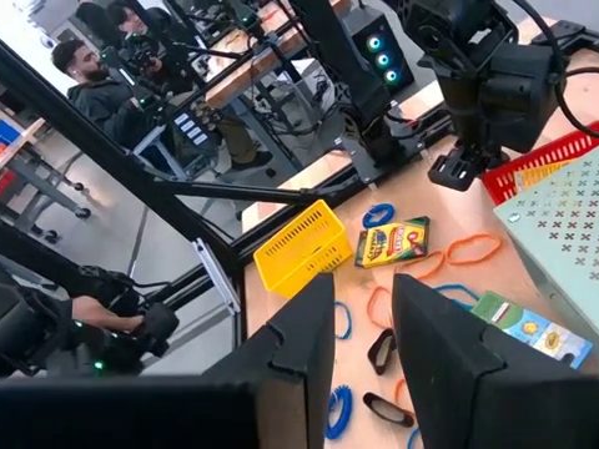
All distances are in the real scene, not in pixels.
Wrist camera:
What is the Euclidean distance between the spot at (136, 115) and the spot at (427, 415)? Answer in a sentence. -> In the real scene, the spot at (136, 115) and the spot at (427, 415) are separated by 2.48 meters, point to point.
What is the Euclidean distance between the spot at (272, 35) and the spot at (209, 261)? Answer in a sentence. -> In the real scene, the spot at (272, 35) and the spot at (209, 261) are separated by 1.40 meters, point to point.
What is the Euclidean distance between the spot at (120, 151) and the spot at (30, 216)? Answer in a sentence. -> In the real scene, the spot at (120, 151) and the spot at (30, 216) are separated by 4.54 meters, point to point.
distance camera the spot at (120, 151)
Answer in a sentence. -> The depth of the spot at (120, 151) is 0.65 meters.
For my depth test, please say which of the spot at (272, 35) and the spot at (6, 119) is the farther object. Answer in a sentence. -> Between the spot at (6, 119) and the spot at (272, 35), the one that lies farther from the camera is the spot at (6, 119).
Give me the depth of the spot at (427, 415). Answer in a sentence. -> From the viewpoint of this photo, the spot at (427, 415) is 0.08 meters away.
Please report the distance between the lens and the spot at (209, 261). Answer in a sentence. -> The depth of the spot at (209, 261) is 0.75 meters.
